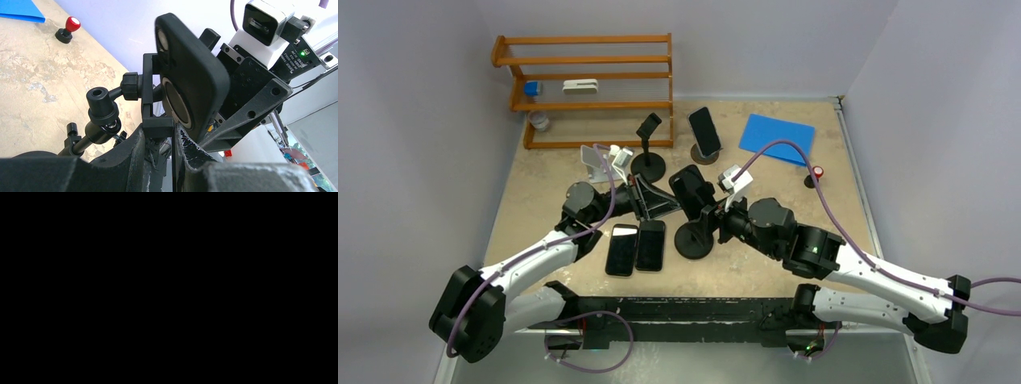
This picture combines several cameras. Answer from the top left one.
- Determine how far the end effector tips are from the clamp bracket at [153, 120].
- I estimate 1.6 centimetres.
